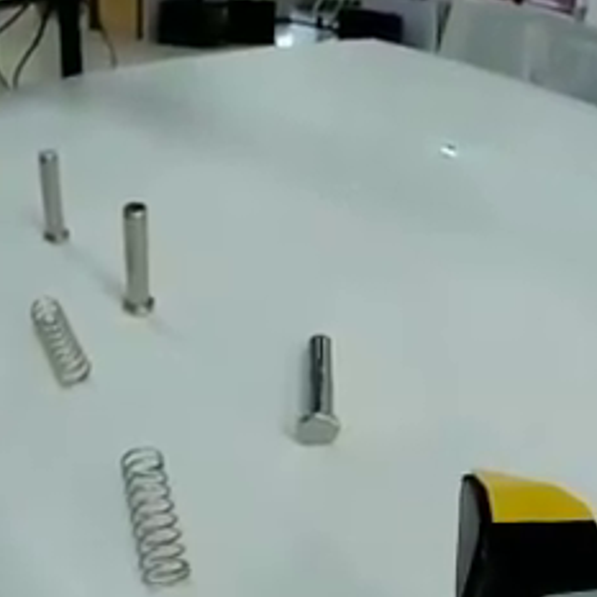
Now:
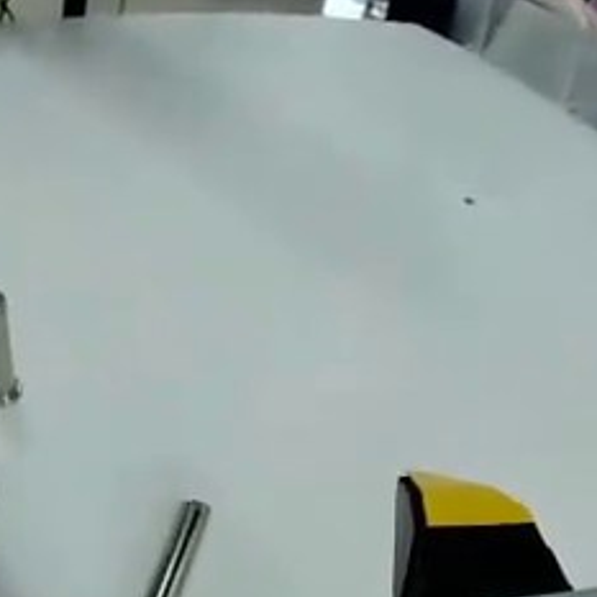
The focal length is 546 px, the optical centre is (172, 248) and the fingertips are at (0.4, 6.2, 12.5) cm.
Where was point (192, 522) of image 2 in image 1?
[322, 350]
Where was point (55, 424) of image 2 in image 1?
[189, 321]
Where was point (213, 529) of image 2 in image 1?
[339, 352]
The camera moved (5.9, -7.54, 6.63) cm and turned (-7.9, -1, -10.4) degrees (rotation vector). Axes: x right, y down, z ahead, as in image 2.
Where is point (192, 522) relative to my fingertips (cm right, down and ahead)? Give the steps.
Same point in image 1: (322, 350)
Lens distortion: too large to triangulate
Depth by eye ≈ 18.9 cm
Right of the camera ≈ 0.7 cm
Down from the camera ≈ 10.4 cm
From the fingertips = (right, down, depth) - fingertips = (0.7, 10.4, 18.9) - (0.4, 6.2, 12.5) = (0.3, 4.2, 6.4) cm
If I closed now, would that point be between the fingertips? no
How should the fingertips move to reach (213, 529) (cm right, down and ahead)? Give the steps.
Same point in image 1: (339, 352)
Lens distortion: too large to triangulate
Depth by eye ≈ 19.0 cm
Right of the camera ≈ 1.6 cm
Down from the camera ≈ 10.8 cm
From the fingertips = (right, down, depth) - fingertips = (1.6, 10.8, 19.0) - (0.4, 6.2, 12.5) = (1.2, 4.6, 6.5) cm
If I closed now, would that point be between the fingertips? no
